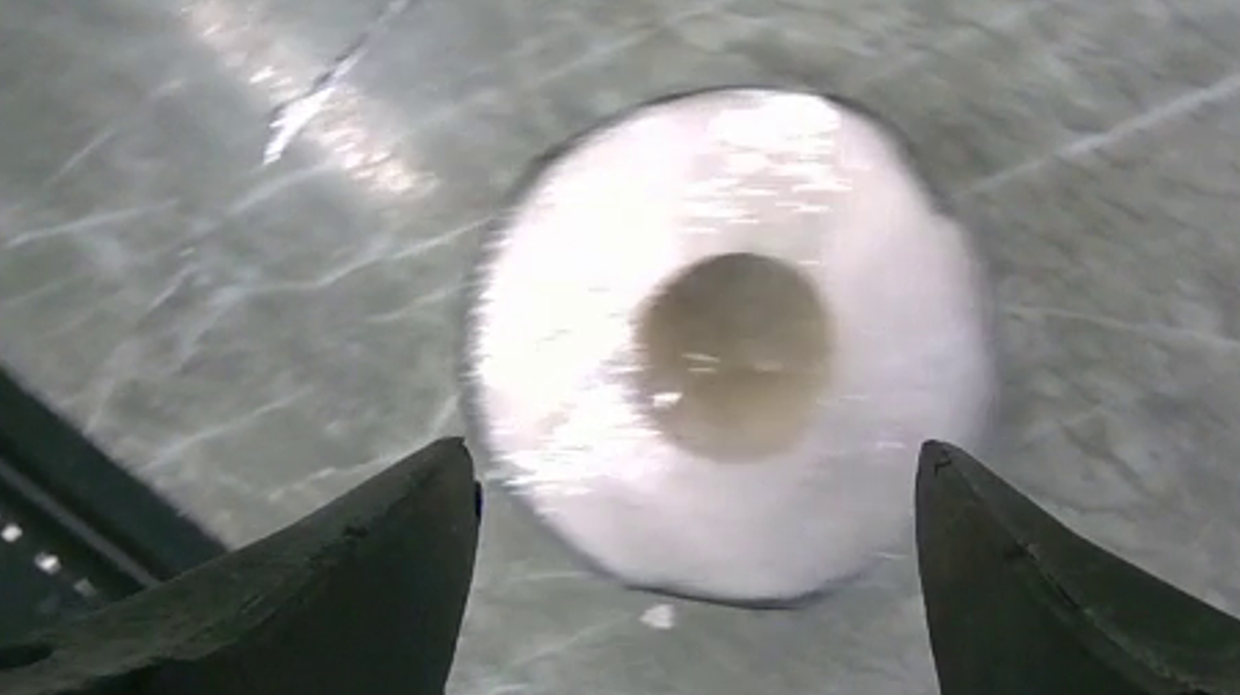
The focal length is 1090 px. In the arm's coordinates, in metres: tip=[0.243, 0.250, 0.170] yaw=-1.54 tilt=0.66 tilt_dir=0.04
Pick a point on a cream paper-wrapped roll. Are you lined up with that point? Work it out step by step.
Cream paper-wrapped roll: at (729, 311)
Going straight down, the gripper lands at: (705, 379)
Offset right in the picture ≈ 0.004 m
Offset up in the picture ≈ 0.013 m
Picture right, in the arm's axes = (cos(yaw), sin(yaw)) = (cos(-1.54), sin(-1.54)) = (0.031, -1.000)
Picture up, in the arm's axes = (-sin(yaw), cos(yaw)) = (1.000, 0.031)
Move = offset right × picture right + offset up × picture up = 0.004 × (0.031, -1.000) + 0.013 × (1.000, 0.031) = (0.013, -0.004) m
Goal = tip + move = (0.243, 0.250) + (0.013, -0.004) = (0.256, 0.246) m
Distance to move = √(0.013² + (-0.004)²) = 0.014 m
Lined up (within 0.02 m)? 0.014 < 0.02, so yes
